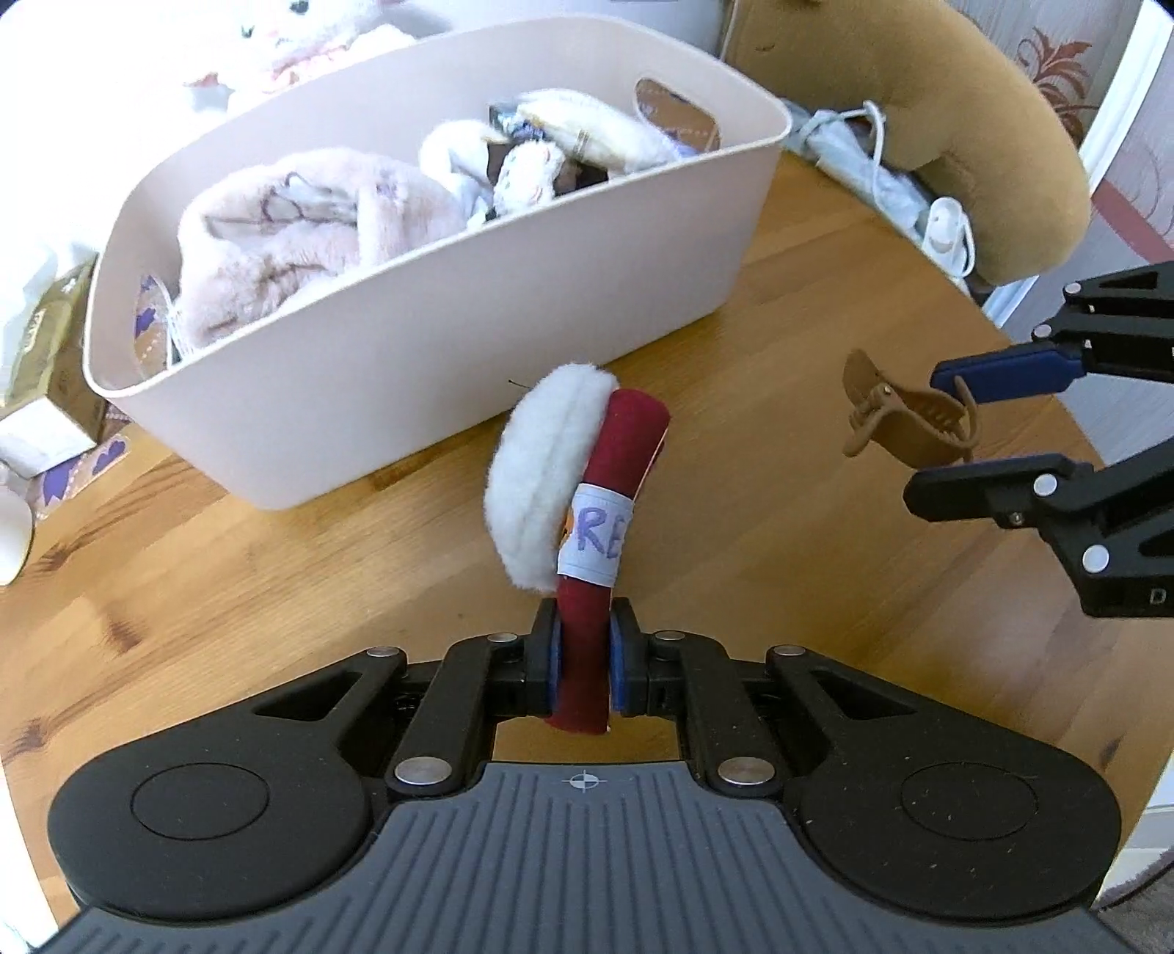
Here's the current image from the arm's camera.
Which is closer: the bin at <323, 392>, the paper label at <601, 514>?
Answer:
paper label
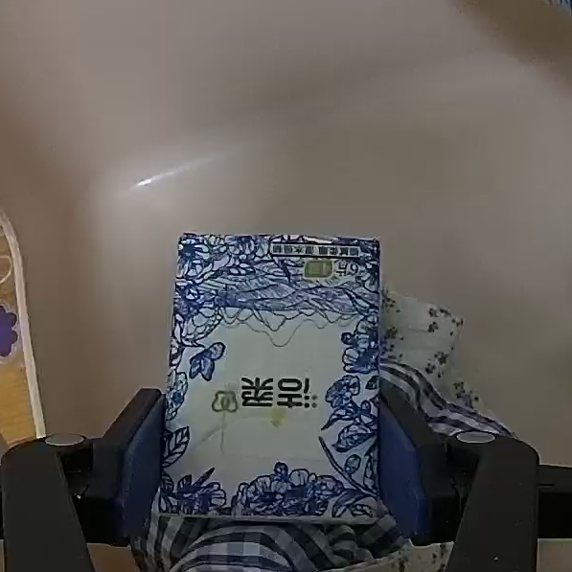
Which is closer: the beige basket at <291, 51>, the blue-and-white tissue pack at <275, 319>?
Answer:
blue-and-white tissue pack
